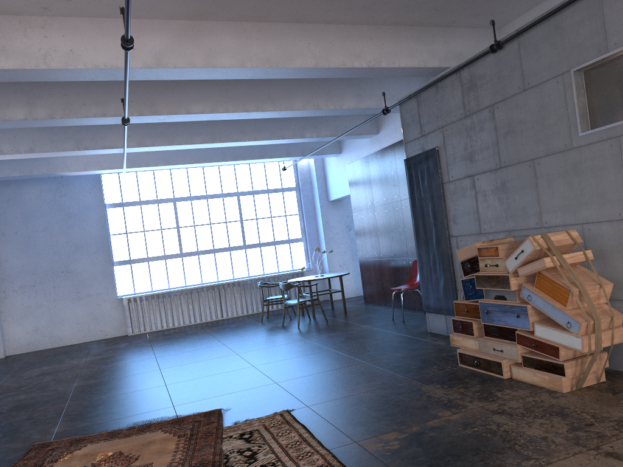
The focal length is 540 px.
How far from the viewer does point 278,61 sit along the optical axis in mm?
5980

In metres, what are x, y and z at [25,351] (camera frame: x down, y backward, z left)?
(2.24, -11.40, 6.53)

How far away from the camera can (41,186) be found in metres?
11.6

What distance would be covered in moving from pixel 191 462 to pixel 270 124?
7093mm

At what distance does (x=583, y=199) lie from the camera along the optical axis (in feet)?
16.1

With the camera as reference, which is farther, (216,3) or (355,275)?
(355,275)

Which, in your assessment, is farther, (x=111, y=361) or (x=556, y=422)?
(x=111, y=361)

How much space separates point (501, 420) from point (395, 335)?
3828 millimetres

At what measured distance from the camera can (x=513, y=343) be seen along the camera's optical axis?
497cm

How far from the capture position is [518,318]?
4826 millimetres

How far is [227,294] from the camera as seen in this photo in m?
12.8

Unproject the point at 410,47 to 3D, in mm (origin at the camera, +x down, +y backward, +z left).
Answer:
(-2422, -6602, -936)

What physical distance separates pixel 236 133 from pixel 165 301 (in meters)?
4.71

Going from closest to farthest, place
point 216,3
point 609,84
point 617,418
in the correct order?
point 617,418, point 609,84, point 216,3

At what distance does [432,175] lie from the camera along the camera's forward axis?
7.09m

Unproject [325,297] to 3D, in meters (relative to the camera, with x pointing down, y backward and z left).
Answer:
(1.35, -13.91, 0.24)

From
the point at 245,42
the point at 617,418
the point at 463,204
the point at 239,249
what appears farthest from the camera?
the point at 239,249

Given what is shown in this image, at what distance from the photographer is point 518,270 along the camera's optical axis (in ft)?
15.4

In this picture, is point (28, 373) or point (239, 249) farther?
point (239, 249)

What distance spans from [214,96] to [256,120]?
2276 mm

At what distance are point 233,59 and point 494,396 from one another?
4271mm

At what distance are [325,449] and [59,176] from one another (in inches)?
408

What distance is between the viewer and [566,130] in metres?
4.99
